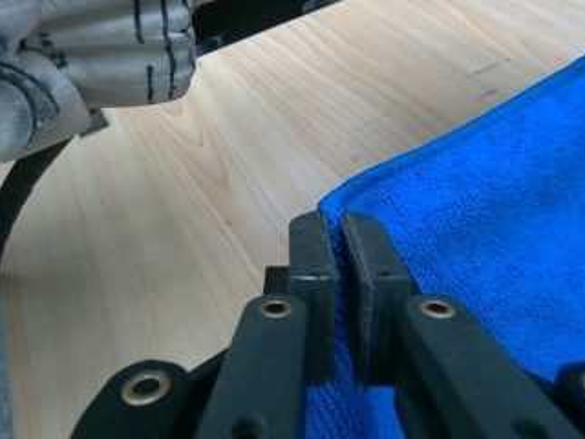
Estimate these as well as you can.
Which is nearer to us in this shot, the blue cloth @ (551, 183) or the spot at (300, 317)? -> spot at (300, 317)
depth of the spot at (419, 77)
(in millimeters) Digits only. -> 269
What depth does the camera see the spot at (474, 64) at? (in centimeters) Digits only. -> 27.1
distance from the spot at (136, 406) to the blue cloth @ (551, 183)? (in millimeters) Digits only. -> 188
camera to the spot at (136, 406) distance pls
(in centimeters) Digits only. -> 5.3
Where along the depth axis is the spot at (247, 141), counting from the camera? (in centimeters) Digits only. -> 25.0
